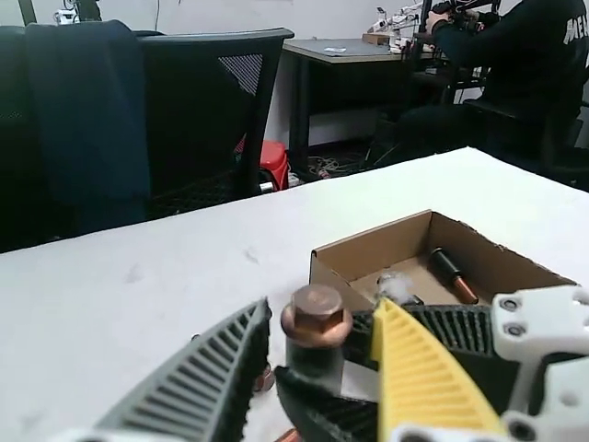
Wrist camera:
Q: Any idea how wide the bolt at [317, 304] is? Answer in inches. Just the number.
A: 0.6
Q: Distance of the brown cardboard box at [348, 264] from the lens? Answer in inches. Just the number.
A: 15.3
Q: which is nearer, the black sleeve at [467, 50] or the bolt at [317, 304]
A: bolt
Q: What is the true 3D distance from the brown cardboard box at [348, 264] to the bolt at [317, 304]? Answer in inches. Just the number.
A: 10.5
